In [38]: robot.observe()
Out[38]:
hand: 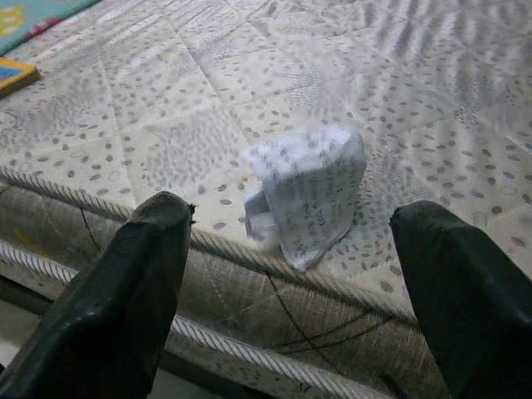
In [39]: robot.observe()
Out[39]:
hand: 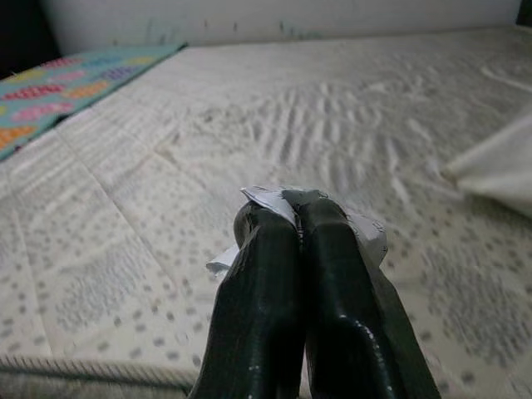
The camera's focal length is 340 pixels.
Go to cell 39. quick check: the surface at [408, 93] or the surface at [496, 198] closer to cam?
the surface at [496, 198]
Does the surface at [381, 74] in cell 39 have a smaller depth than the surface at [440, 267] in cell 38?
no
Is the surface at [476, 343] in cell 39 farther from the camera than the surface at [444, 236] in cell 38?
yes
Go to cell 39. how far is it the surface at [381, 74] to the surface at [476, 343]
73.1 centimeters
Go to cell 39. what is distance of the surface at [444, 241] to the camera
31.7 centimeters
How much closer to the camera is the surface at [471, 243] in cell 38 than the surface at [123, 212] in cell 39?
33.3 centimeters
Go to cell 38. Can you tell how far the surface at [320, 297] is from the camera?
19.9 centimeters
